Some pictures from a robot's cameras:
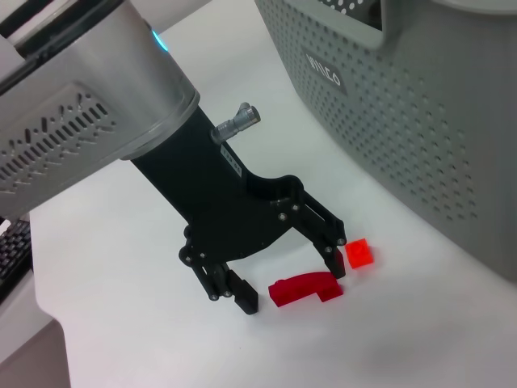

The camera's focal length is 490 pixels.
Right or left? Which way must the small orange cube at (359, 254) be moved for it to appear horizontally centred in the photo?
left
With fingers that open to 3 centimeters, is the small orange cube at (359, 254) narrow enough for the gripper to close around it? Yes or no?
Yes
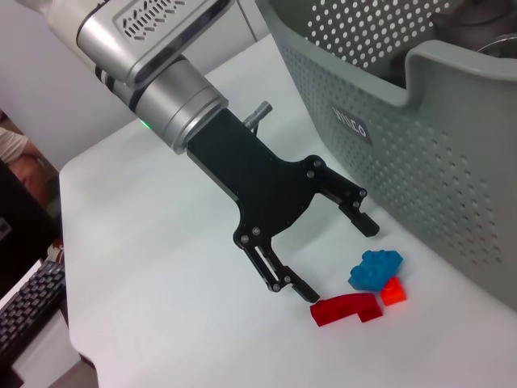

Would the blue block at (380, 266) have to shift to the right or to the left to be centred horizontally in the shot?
left
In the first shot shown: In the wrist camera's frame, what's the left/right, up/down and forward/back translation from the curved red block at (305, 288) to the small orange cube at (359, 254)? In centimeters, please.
3.7 to the right; 2.2 up; 0.6 forward
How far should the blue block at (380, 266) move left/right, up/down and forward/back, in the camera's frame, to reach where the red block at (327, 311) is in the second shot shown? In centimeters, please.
3.8 to the left; 3.2 down; 0.3 back
